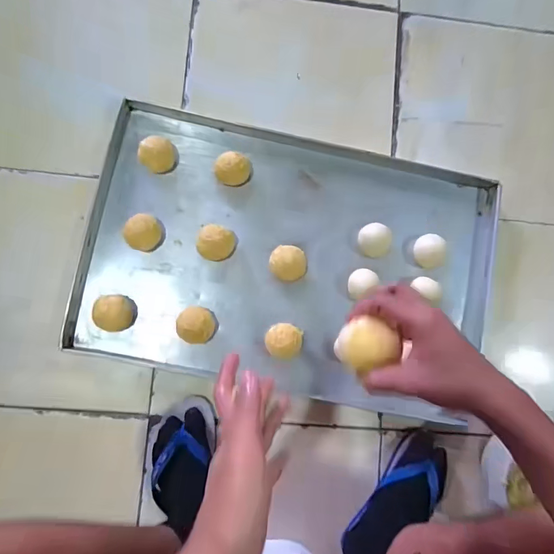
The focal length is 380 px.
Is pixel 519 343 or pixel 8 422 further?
pixel 519 343

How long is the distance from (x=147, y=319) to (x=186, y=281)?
9.3 cm

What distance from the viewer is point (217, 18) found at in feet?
2.503

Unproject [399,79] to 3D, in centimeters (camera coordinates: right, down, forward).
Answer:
(24.3, -39.2, 74.5)

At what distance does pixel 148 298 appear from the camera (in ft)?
2.161

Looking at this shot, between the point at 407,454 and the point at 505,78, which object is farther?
the point at 505,78

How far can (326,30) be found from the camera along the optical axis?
0.790 m

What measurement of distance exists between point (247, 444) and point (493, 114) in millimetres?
830

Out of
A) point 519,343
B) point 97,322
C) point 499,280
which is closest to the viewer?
point 97,322

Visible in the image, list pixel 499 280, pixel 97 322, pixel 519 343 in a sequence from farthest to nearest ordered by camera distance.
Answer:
pixel 519 343, pixel 499 280, pixel 97 322

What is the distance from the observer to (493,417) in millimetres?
299

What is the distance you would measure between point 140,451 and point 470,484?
564mm

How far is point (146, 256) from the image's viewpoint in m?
0.657

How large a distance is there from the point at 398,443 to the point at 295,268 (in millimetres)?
355

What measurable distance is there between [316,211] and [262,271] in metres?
0.144

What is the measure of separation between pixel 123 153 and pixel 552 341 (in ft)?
2.903

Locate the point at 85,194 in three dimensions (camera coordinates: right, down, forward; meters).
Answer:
(-0.336, -0.144, 0.659)

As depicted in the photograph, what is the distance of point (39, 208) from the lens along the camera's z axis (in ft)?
2.164

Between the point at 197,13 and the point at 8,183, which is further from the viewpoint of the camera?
the point at 197,13

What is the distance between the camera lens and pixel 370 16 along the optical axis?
0.772m

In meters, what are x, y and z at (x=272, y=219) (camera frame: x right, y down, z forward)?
(-0.009, -0.103, 0.671)

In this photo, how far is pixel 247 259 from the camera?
0.674m

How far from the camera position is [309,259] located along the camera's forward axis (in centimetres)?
68.3
